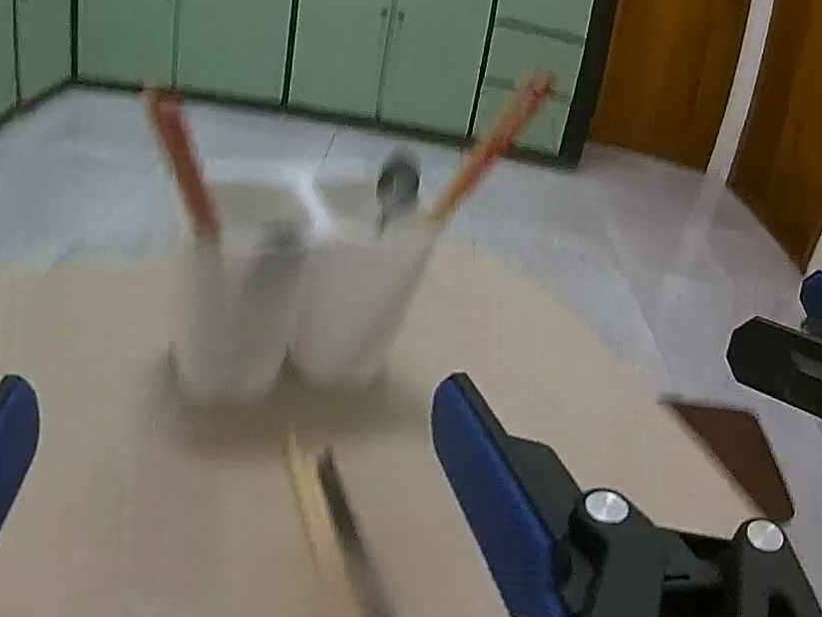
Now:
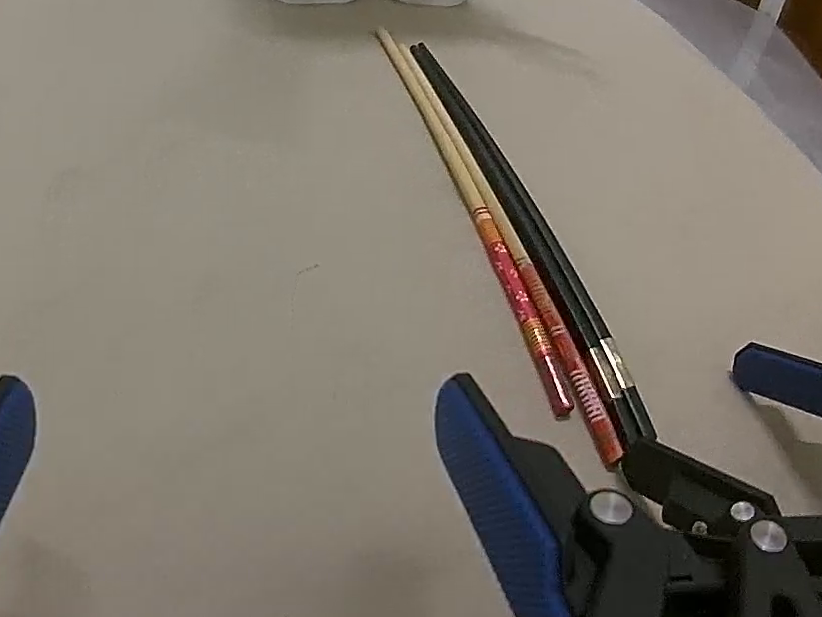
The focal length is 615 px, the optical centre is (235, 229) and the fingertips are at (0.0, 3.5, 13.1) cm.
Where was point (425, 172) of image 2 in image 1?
out of view
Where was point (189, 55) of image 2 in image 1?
[97, 483]
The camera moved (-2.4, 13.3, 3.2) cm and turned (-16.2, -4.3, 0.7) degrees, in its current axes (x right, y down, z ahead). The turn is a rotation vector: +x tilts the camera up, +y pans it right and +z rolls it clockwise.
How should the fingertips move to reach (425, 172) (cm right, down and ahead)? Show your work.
Same point in image 1: out of view, so can't triangulate
Depth by eye ≈ 24.3 cm
Right of the camera ≈ 7.8 cm
Down from the camera ≈ -2.4 cm
Offset = (right, down, depth) − fingertips = (7.8, -2.4, 24.3) − (0.0, 3.5, 13.1) = (7.8, -5.9, 11.2) cm
Between the fingers? no
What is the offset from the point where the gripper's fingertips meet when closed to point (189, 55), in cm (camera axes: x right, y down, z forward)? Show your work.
Same point in image 1: (97, 483)
Lens distortion: too large to triangulate
Depth by eye ≈ 30.3 cm
Right of the camera ≈ -2.4 cm
Down from the camera ≈ -8.8 cm
Offset = (right, down, depth) − fingertips = (-2.4, -8.8, 30.3) − (0.0, 3.5, 13.1) = (-2.4, -12.3, 17.2) cm
Between the fingers? no
